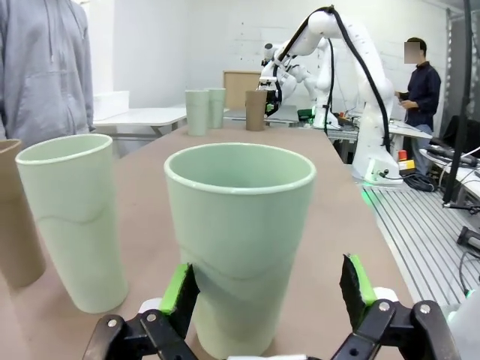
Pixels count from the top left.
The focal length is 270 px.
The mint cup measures 7.1cm across.
